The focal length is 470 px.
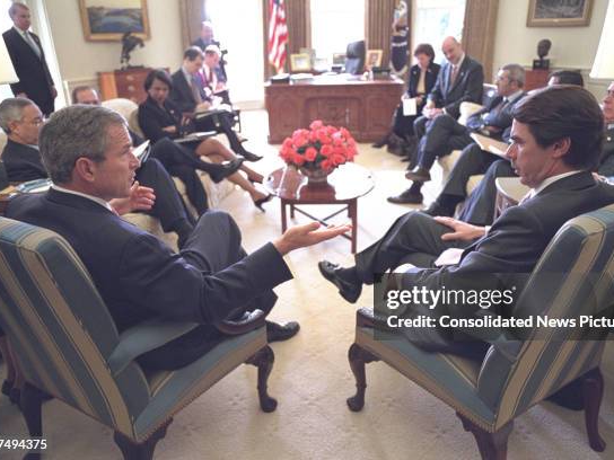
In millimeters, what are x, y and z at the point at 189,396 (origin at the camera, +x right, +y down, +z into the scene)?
(-347, 490, 1376)

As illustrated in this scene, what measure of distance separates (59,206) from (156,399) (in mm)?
584

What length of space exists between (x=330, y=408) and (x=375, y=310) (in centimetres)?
48

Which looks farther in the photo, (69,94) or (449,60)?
(69,94)

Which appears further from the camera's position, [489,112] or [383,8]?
[383,8]

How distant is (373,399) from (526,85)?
5224mm

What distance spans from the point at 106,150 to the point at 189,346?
2.01 feet

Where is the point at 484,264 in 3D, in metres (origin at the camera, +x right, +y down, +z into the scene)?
(0.48, 0.09, 1.26)

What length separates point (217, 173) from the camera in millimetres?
3464

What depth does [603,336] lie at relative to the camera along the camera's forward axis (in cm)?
134

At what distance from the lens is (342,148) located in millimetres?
2967

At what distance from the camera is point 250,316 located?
1573 mm

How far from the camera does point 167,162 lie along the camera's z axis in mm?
3262

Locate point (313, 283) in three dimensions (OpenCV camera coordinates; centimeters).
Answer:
(4, 31, 271)

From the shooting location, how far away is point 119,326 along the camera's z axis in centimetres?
128

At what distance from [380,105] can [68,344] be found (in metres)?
5.20

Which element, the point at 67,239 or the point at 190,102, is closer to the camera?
the point at 67,239

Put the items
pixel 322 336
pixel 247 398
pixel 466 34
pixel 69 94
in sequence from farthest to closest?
pixel 466 34 → pixel 69 94 → pixel 322 336 → pixel 247 398

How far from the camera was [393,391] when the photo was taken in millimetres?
1863

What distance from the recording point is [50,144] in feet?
4.04

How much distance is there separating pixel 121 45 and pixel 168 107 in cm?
301

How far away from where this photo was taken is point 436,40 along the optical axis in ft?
24.0

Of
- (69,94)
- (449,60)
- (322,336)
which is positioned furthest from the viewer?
(69,94)
